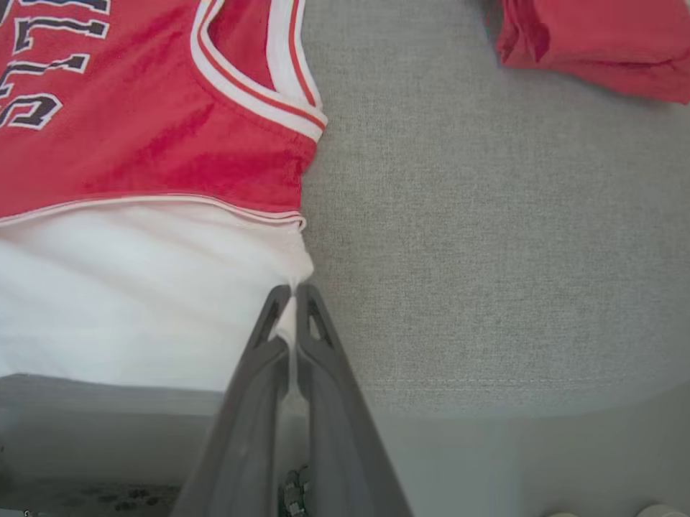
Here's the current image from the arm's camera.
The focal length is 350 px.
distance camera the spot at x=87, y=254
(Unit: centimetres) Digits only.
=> 17
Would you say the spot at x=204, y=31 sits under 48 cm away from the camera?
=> Yes
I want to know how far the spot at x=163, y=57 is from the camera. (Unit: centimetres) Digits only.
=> 21
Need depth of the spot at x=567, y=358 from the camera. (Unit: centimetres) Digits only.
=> 23
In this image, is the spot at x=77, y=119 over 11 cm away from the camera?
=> Yes
